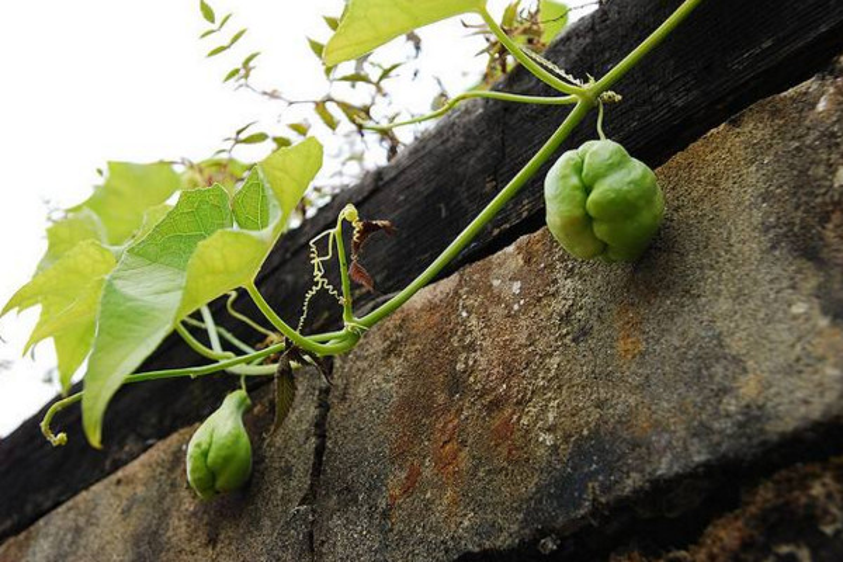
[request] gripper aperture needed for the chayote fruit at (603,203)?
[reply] Approximately 0.076 m.
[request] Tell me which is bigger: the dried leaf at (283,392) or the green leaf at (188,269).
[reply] The green leaf.
